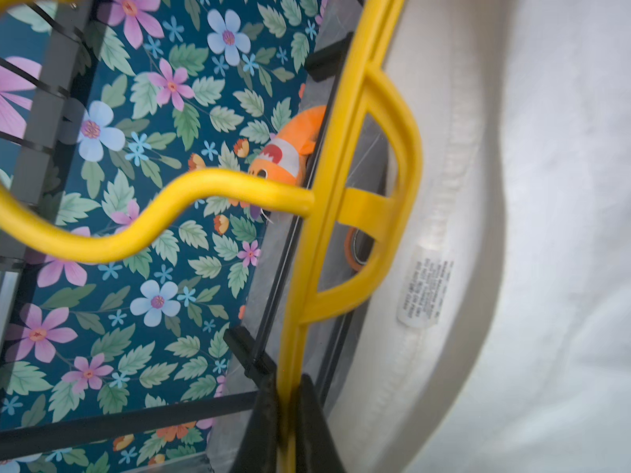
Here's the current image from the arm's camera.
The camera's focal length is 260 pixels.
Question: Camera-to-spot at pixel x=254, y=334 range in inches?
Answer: 21.1 in

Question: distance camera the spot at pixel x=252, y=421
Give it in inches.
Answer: 2.8 in

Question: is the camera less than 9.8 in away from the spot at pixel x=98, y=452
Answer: Nope

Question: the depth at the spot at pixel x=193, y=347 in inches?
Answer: 21.2 in

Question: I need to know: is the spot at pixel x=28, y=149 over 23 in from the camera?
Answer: Nope

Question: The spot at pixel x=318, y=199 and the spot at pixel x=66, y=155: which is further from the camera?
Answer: The spot at pixel x=66, y=155

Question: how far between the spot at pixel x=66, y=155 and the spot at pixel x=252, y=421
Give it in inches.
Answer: 18.9 in

